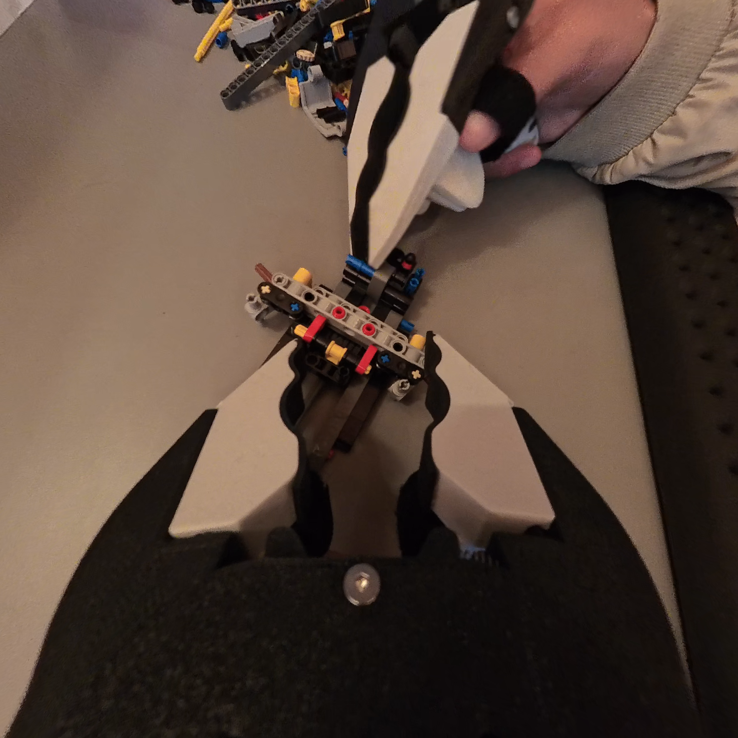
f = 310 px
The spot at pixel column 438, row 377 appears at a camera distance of 4.1 in.
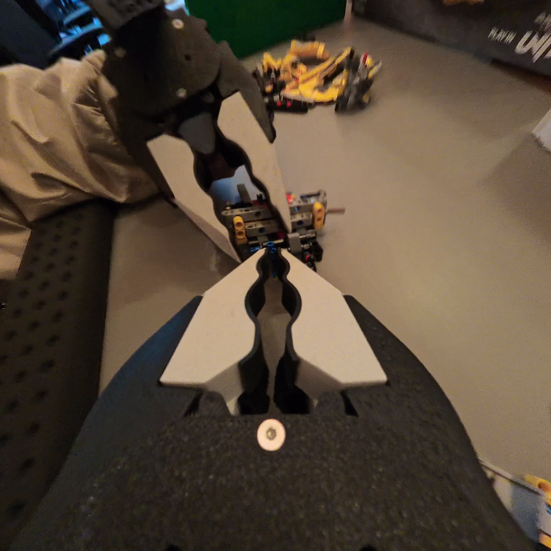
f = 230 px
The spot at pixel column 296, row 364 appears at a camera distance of 2.7 in.
